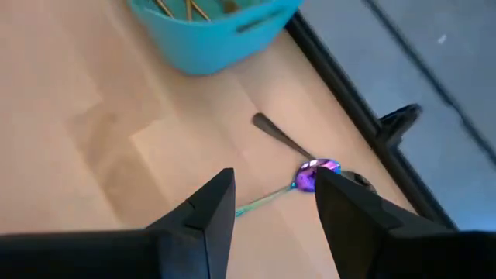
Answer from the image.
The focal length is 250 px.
The dark spoon located at 283,138 right of the gripper? Yes or no?
Answer: yes
Ignoring left-right and up-down, how far ahead of the fingers along the gripper's pointing direction is the dark spoon located at 283,138? Use a full sentence.
Answer: In the gripper's forward direction, the gap from the tips to the dark spoon located at 283,138 measures 19.4 cm.
